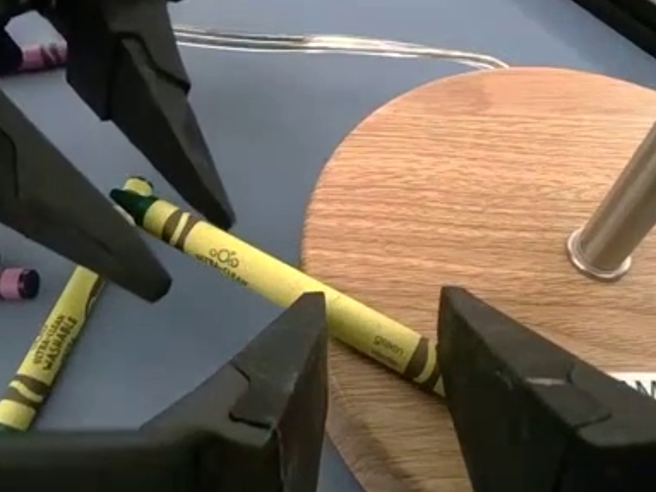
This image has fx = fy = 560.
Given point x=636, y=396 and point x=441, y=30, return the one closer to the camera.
Point x=636, y=396 is nearer the lens.
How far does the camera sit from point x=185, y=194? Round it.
Estimated at 14 cm.
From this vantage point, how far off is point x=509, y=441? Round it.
That's 8 cm.
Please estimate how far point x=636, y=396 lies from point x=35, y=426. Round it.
Somewhere around 13 cm.
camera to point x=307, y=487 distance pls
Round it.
The camera is 8 cm from point x=307, y=487.
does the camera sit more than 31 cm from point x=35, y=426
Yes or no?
no
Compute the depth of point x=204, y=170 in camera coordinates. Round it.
The depth is 13 cm.
